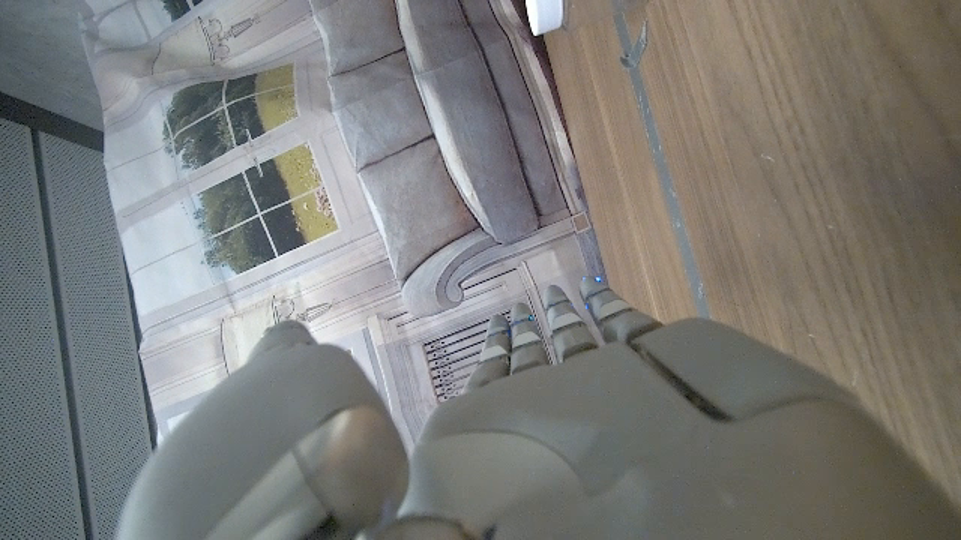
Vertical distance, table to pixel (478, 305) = 20.5 centimeters
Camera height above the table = 12.6 centimeters
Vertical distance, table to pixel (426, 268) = 27.7 centimeters
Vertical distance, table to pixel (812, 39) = 0.0 centimeters
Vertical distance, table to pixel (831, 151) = 0.0 centimeters
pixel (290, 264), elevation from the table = 50.9 centimeters
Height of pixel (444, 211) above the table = 22.5 centimeters
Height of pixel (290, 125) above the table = 44.4 centimeters
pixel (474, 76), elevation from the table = 12.5 centimeters
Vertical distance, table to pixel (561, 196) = 3.5 centimeters
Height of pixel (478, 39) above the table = 10.4 centimeters
